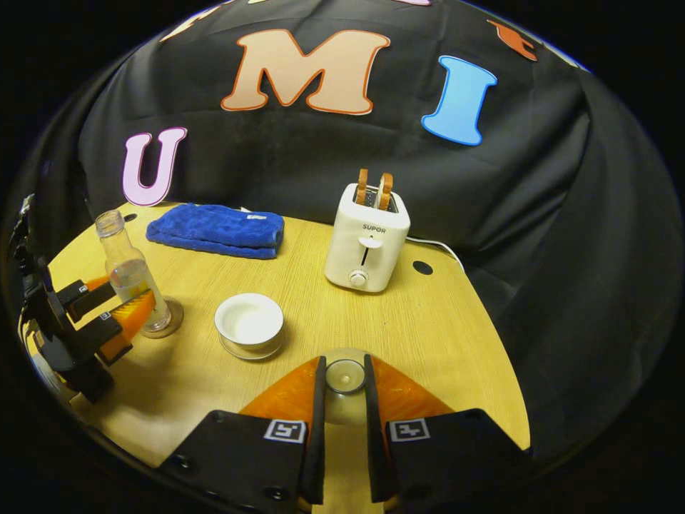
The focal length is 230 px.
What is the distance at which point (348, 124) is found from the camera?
0.468 m

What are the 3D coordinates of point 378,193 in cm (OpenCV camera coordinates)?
(7.5, -15.3, 46.1)

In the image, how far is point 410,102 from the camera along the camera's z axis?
410mm

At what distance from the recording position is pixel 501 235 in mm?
559

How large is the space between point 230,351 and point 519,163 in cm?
78.9

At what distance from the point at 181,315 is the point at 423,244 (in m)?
0.635

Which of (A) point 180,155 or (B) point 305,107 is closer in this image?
(B) point 305,107

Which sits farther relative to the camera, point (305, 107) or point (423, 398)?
point (305, 107)

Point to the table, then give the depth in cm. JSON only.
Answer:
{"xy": [431, 335], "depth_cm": 36.0}

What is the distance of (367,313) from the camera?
38.8 cm

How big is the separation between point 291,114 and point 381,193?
327 millimetres

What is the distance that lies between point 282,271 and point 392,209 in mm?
258

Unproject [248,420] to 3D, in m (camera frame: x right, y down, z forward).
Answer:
(-0.037, 0.071, 0.061)

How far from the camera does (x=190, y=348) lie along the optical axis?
0.255 meters

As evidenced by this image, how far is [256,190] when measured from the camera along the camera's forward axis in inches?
23.32

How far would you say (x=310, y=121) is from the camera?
1.526 ft

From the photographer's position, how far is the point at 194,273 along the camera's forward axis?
1.275 feet

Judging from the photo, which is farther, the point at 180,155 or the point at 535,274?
the point at 535,274
